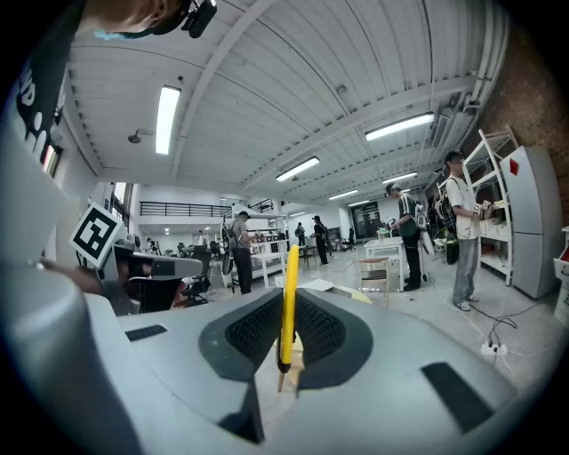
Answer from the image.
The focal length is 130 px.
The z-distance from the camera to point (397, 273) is 2.30 m.
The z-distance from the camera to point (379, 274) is 1.54 m.
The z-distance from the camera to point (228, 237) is 2.41 m.
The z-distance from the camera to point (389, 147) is 2.66 m.
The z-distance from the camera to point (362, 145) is 2.64 m.
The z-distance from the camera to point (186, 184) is 3.00 m.
